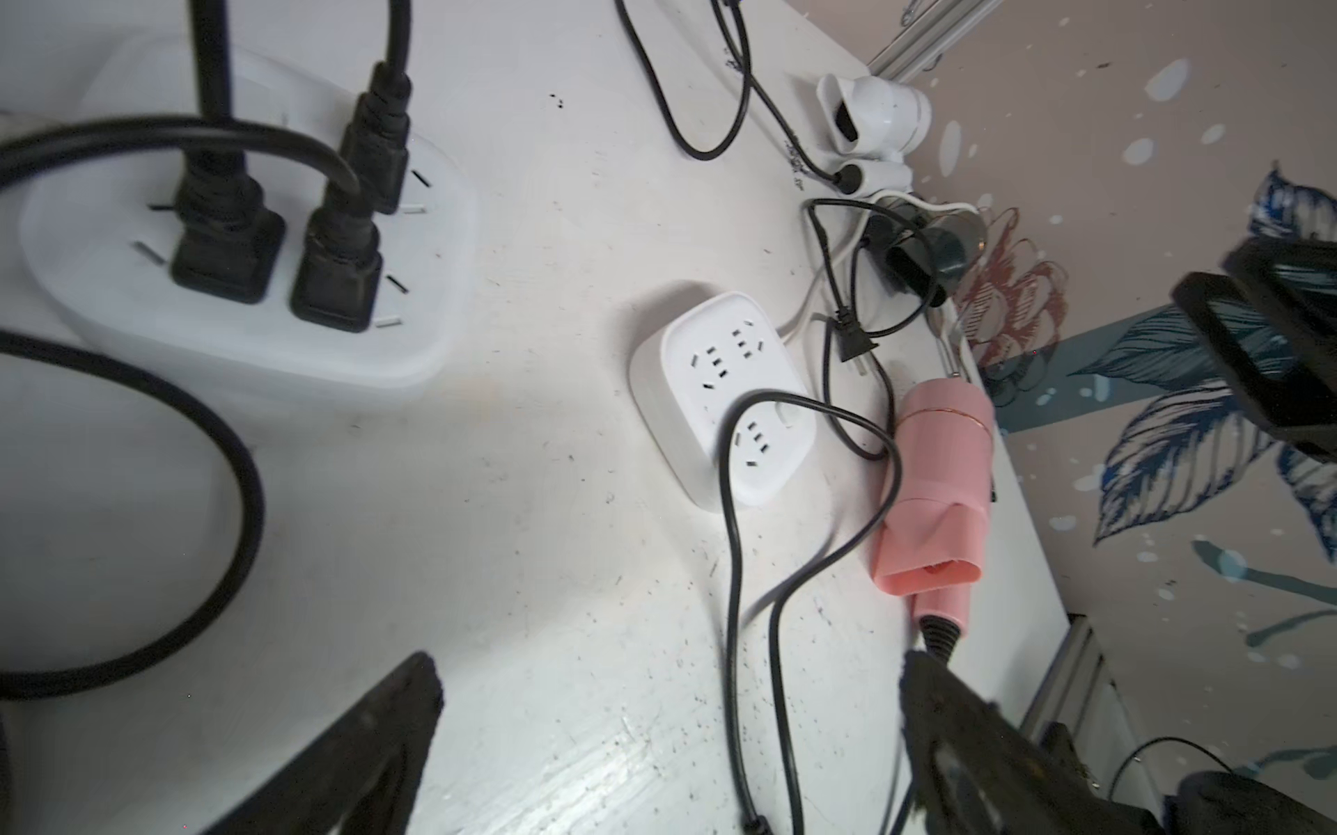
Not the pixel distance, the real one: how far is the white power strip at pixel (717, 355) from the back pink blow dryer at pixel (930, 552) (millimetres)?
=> ~180 mm
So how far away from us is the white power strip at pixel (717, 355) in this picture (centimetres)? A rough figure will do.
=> ~24 cm
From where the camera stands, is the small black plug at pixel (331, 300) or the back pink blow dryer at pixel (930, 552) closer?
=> The small black plug
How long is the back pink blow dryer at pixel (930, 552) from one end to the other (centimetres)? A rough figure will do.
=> ~16 cm
